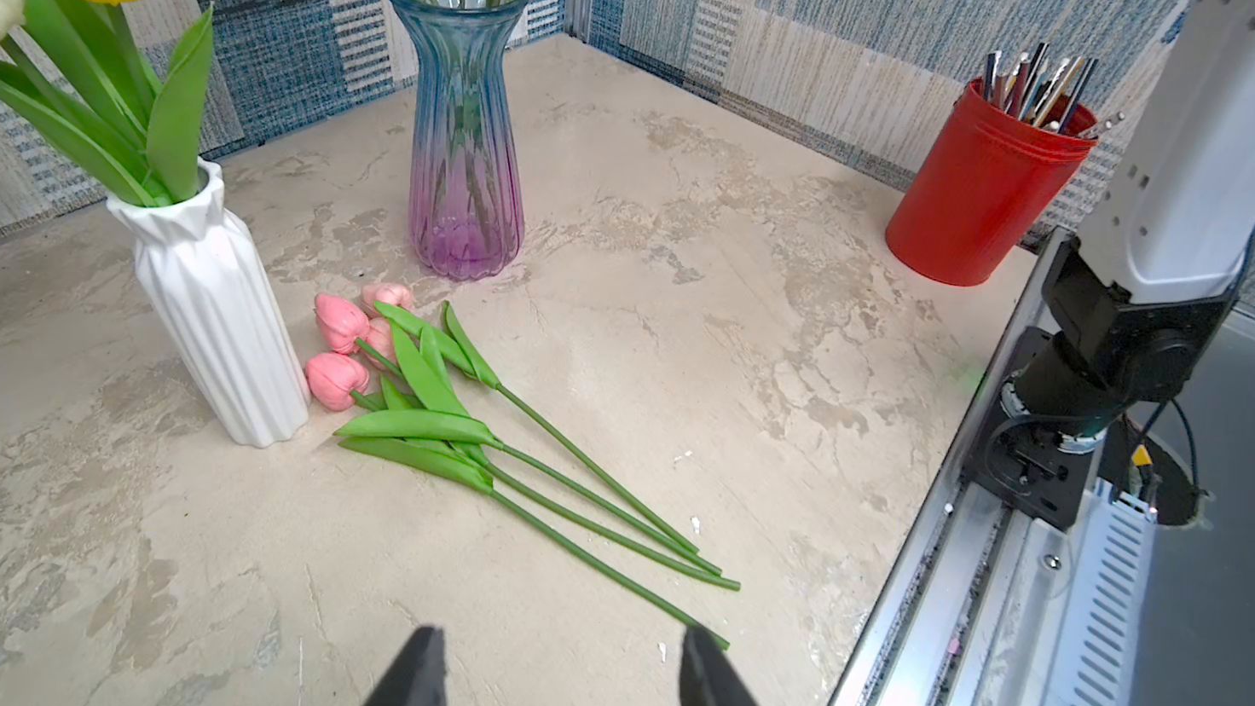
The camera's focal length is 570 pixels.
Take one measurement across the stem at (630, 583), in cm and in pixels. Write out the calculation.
Actual size ≈ 16.8 cm
Edge pixels: (490, 493), (728, 647)
Apparent size = √((728 − 490)² + (647 − 493)²) = 283 px
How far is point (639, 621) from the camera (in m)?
0.341
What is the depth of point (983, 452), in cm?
43.1
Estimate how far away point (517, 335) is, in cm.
48.7
